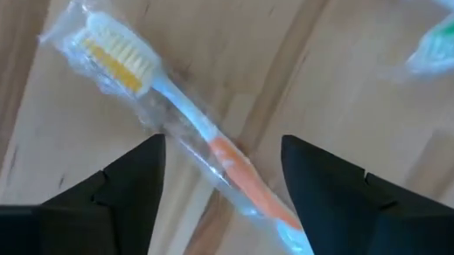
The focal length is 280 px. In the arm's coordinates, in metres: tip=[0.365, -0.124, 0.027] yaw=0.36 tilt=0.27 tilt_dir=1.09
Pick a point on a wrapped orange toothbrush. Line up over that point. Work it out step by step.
Wrapped orange toothbrush: pixel (176, 119)
Where the gripper would land: (214, 140)
Error right in the picture ≈ -0.015 m
Error up in the picture ≈ 0.010 m
Picture right, in the arm's axes = (cos(yaw), sin(yaw)) = (cos(0.36), sin(0.36)) = (0.936, 0.352)
Picture up, in the arm's axes = (-sin(yaw), cos(yaw)) = (-0.352, 0.936)
Move = error right × picture right + error up × picture up = -0.015 × (0.936, 0.352) + 0.010 × (-0.352, 0.936) = (-0.018, 0.004) m
New position = tip + move = (0.365, -0.124) + (-0.018, 0.004) = (0.347, -0.120) m
Distance to move = √((-0.018)² + 0.004²) = 0.018 m
Lined up to begin with (within 0.02 m)? 0.018 < 0.02, so yes
